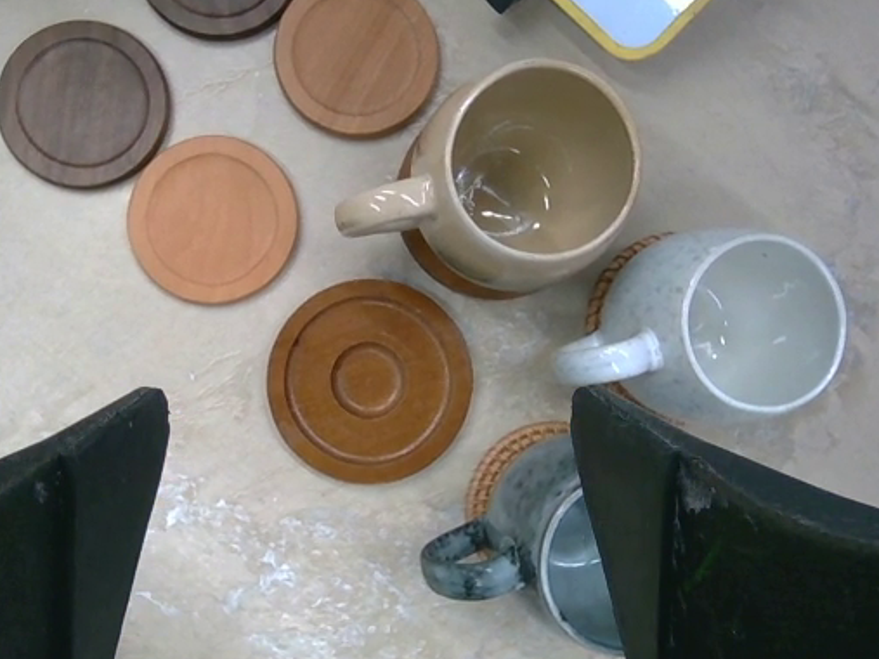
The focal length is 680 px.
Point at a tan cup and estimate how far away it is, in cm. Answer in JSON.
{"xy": [519, 195], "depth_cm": 37.0}
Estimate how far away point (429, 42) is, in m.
0.371
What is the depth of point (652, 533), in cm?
10.7
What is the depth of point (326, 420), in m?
0.364
